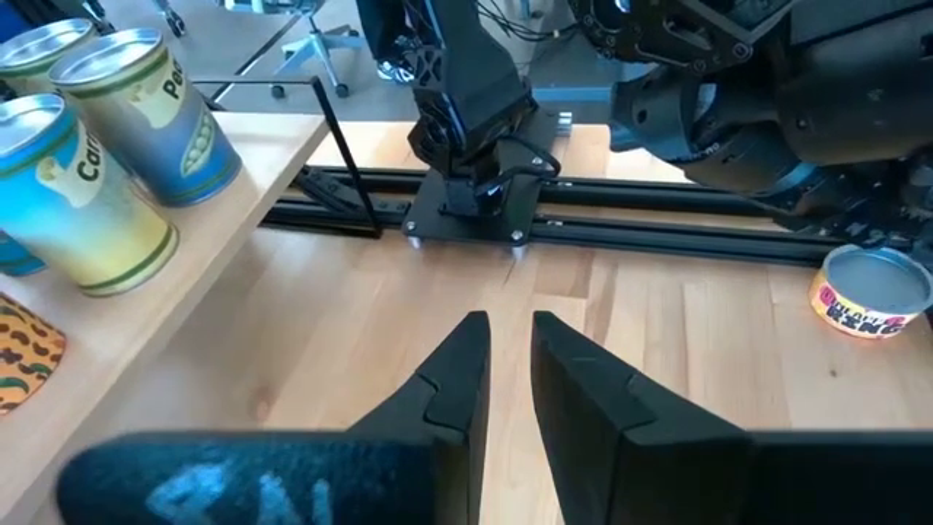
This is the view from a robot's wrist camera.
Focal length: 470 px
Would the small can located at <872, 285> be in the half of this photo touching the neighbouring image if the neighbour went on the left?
no
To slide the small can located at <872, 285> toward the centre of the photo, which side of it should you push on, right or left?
right
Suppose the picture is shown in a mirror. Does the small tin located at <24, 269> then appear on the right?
yes
